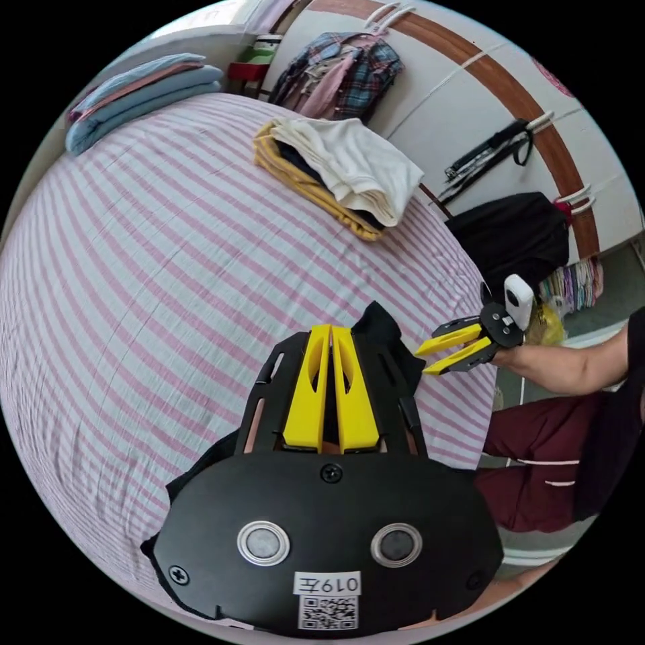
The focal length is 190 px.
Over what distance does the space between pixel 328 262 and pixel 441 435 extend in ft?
1.689

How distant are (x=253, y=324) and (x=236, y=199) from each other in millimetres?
255

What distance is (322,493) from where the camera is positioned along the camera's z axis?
42 mm

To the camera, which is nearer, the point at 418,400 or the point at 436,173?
the point at 418,400

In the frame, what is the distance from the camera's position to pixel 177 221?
24.4 cm

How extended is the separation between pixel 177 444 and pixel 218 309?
215 millimetres

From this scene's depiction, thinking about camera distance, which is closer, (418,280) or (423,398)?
(423,398)

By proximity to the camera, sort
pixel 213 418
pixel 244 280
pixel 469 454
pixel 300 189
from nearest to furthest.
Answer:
pixel 213 418 < pixel 244 280 < pixel 300 189 < pixel 469 454

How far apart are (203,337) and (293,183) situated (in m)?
0.366

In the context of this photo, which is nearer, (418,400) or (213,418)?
(213,418)

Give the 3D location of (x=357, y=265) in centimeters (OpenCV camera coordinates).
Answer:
(6.7, -13.1, 38.7)

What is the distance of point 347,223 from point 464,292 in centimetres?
48.0

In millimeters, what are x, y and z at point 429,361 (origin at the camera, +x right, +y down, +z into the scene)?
(251, 80, 413)

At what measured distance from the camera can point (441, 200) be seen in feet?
3.473

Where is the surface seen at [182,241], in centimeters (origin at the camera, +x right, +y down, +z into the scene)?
(-24.1, -14.5, 24.7)

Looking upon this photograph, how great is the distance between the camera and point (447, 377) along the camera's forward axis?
438 millimetres

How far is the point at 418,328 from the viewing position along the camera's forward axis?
1.387 feet

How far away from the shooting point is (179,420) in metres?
0.204

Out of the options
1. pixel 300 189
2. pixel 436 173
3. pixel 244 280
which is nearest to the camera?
pixel 244 280

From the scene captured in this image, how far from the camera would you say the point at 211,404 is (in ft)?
0.761

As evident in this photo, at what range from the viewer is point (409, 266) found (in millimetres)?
455

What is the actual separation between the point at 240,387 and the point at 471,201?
1.691m

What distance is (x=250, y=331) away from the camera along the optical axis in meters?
0.278
